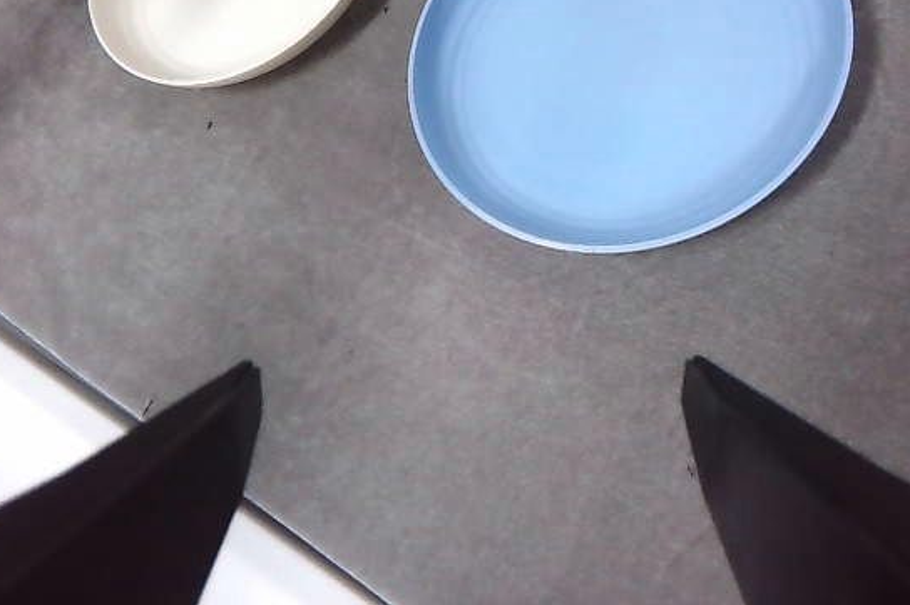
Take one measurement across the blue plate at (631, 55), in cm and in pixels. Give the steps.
Real size ≈ 19.8 cm
Edges: (410, 57), (850, 57)
Apparent size = 850 - 410 = 440 px
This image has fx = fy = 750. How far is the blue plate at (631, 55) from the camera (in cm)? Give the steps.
Depth = focal length × real size / apparent size = 750 × 19.8 / 440 = 33.8 cm
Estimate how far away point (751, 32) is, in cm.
34.8
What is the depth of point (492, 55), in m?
0.384
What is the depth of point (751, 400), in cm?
10.5
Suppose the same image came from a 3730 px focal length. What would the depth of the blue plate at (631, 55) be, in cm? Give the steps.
Depth = focal length × real size / apparent size = 3730 × 19.8 / 440 = 167.8 cm
